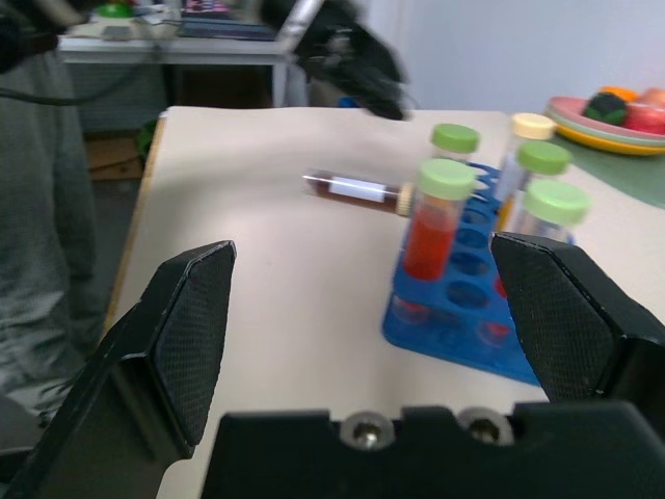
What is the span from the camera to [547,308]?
7.9 centimetres

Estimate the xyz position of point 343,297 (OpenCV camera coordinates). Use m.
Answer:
(0.011, 0.038, 0.310)

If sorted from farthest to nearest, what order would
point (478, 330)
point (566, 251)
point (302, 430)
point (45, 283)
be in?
point (45, 283) → point (478, 330) → point (566, 251) → point (302, 430)

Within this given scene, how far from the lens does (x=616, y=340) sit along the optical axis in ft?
0.20

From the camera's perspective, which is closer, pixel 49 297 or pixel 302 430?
pixel 302 430

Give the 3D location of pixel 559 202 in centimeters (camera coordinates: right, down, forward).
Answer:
(12.1, -2.4, 21.4)

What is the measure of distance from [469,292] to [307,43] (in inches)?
8.29

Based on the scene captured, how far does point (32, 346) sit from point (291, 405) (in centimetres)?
76.2

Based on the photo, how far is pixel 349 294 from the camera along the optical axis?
31.2 cm

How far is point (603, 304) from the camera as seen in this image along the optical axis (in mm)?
65

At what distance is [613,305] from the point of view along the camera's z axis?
65mm

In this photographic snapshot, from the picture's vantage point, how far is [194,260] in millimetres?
80

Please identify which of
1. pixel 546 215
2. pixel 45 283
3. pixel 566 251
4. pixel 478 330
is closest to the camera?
pixel 566 251

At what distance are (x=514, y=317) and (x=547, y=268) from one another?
1.9 cm

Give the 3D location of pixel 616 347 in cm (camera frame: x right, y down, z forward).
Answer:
(4.3, 1.5, 6.1)

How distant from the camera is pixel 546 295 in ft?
0.26

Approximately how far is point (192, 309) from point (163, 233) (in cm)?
31.2

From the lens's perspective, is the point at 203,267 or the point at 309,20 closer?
the point at 203,267

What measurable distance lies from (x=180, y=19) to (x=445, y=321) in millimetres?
1447

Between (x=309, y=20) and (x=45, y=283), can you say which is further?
(x=45, y=283)

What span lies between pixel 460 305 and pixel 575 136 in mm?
487

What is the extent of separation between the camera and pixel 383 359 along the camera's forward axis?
26.6 cm

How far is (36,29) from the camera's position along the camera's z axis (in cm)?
29.6
